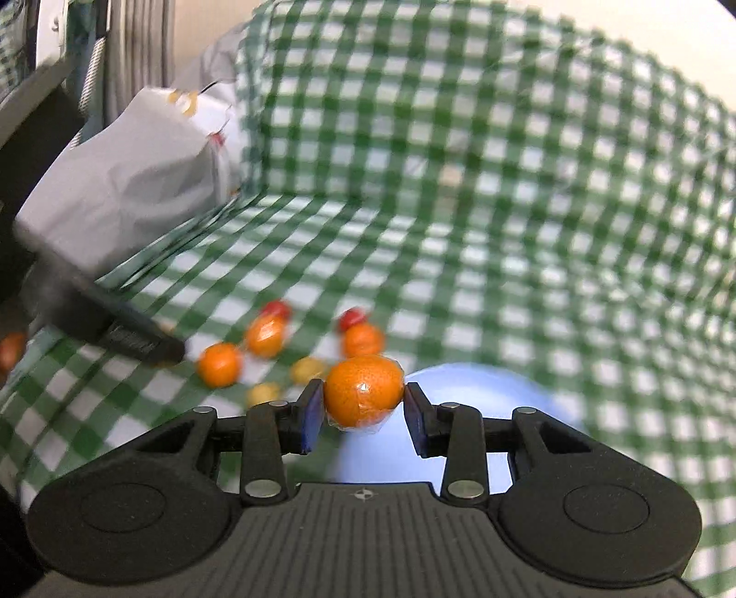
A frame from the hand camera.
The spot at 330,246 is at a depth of 474 millimeters.
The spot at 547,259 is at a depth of 492 millimeters.
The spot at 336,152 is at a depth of 542 millimeters.
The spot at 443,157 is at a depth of 504 millimeters.
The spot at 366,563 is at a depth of 40 millimeters.
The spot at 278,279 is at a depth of 404 millimeters.
